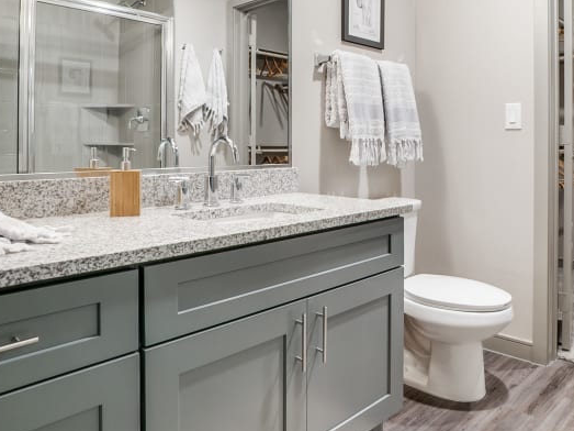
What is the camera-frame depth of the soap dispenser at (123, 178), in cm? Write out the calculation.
Edge pixels: (125, 147), (125, 217)
Actual span across the line of sight: about 20.8 cm
Span in pixels = 217 - 147 = 70 px
Focal length: about 510 px
Distance from the camera = focal length * actual span / span in pixels = 510 * 20.8 / 70 = 151.5 cm
